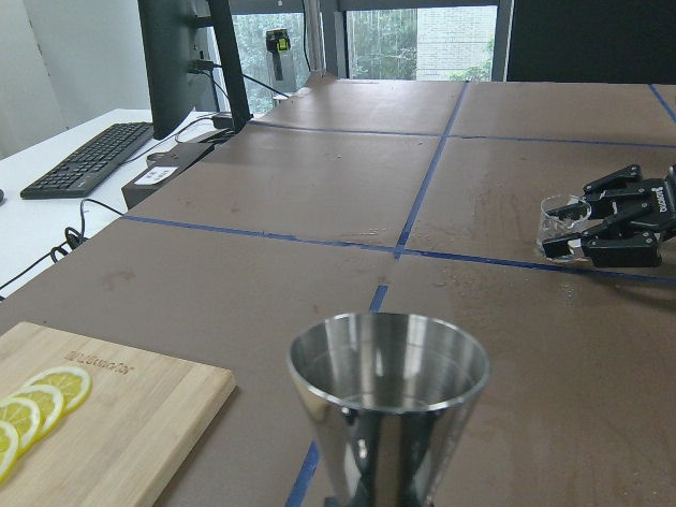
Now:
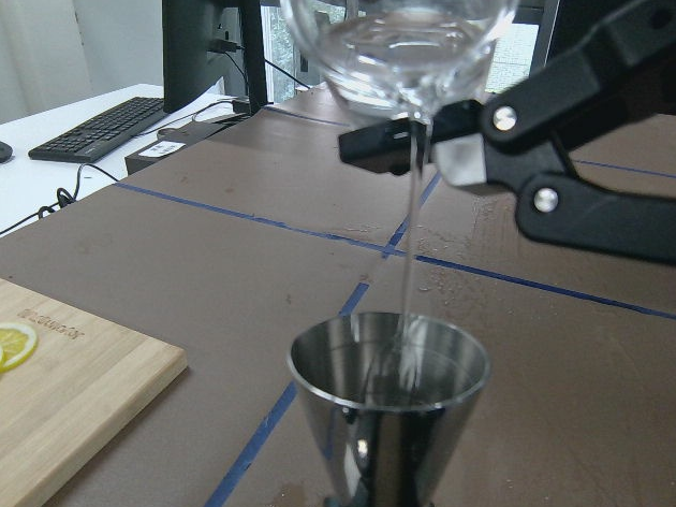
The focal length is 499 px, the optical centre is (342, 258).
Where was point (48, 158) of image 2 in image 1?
[41, 196]
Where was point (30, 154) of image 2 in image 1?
[22, 194]
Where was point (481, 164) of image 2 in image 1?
moved
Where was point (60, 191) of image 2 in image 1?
[68, 230]
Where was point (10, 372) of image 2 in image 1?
[73, 413]
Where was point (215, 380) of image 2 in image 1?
[265, 395]
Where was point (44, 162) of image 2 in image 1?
[37, 201]
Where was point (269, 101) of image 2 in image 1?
[250, 114]
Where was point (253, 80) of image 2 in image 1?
[234, 96]
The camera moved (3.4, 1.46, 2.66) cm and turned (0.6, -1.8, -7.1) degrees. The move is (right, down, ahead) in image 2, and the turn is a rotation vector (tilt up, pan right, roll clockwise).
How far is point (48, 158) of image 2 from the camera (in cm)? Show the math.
Same point in image 1: (41, 196)
Lens distortion: small
Without the rotation = (41, 196) rotated by (-0.6, 1.8, 7.1) degrees = (72, 167)
Disparity in x = 72 − 48 = 24 px
Pixels from centre = 72 − 342 = -270 px
Depth = (focal length × move right − pixels from centre × move ahead) / disparity = (499 × 3.4 − (-270) × 2.66) / 24 = (1696.6 − (-718.2)) / 24 = 2414.8 / 24 = 100.6 cm
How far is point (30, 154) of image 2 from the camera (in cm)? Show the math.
Same point in image 1: (22, 194)
Lens distortion: small
Without the rotation = (22, 194) rotated by (-0.6, 1.8, 7.1) degrees = (54, 163)
Disparity in x = 54 − 30 = 24 px
Pixels from centre = 54 − 342 = -288 px
Depth = (focal length × move right − pixels from centre × move ahead) / disparity = (499 × 3.4 − (-288) × 2.66) / 24 = (1696.6 − (-766.08)) / 24 = 2462.68 / 24 = 102.6 cm
